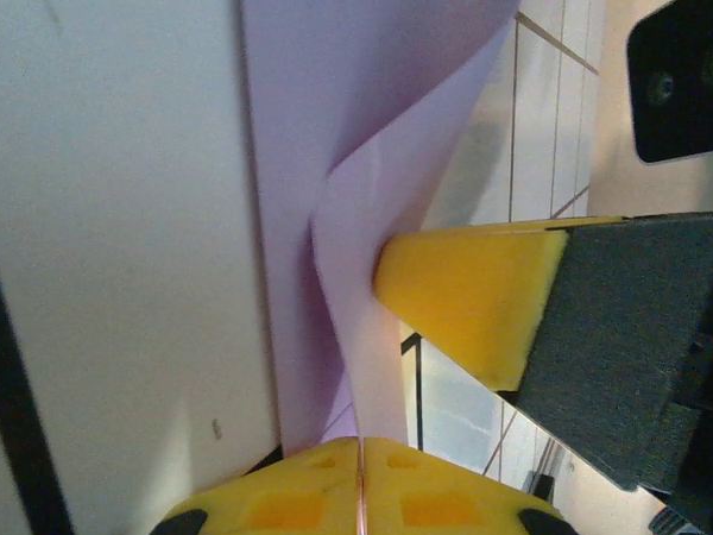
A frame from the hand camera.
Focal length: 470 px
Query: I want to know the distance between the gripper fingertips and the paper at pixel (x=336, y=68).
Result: 7.7 cm
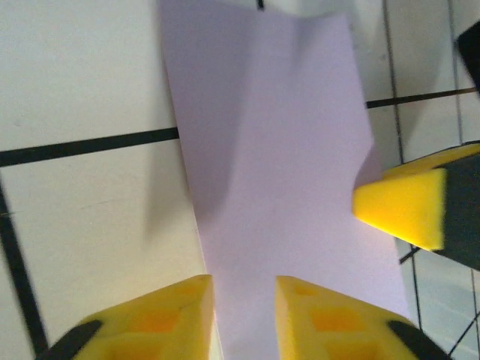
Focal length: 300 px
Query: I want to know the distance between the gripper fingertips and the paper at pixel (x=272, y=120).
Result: 6.9 cm
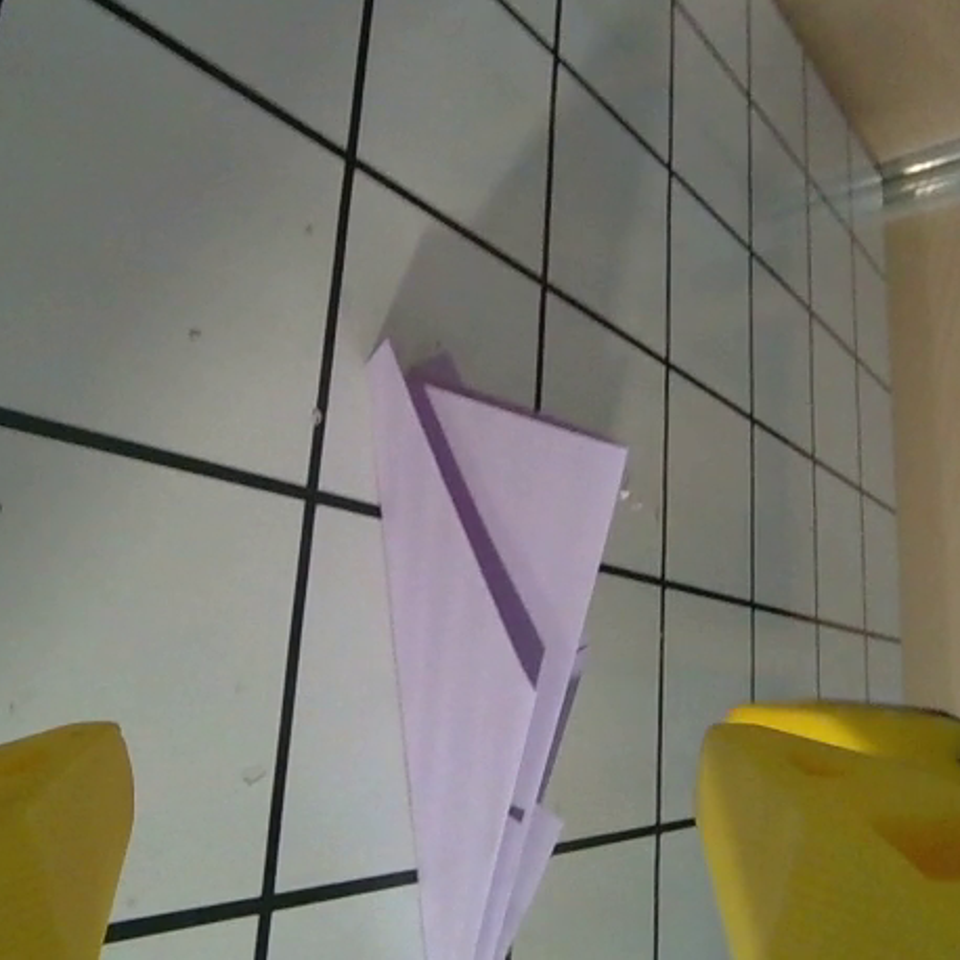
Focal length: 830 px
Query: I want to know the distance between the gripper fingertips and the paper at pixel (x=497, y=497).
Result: 12.7 cm
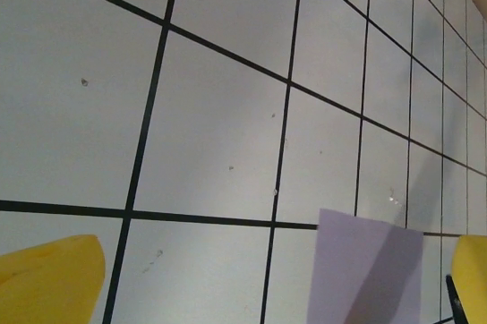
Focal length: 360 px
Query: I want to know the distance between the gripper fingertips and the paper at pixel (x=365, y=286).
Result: 25.4 cm
